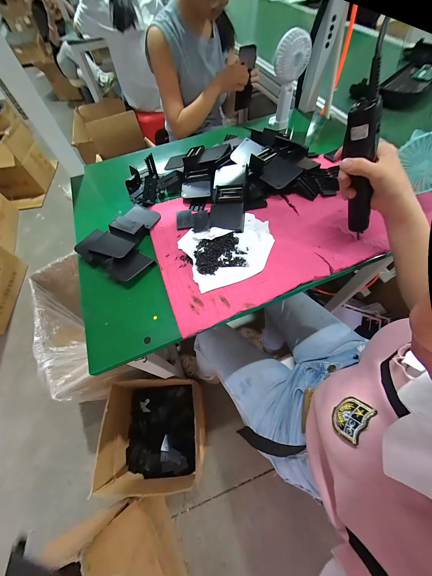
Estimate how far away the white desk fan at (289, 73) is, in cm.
56.1
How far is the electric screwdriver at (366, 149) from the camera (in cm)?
32.9
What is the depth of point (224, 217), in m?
0.443
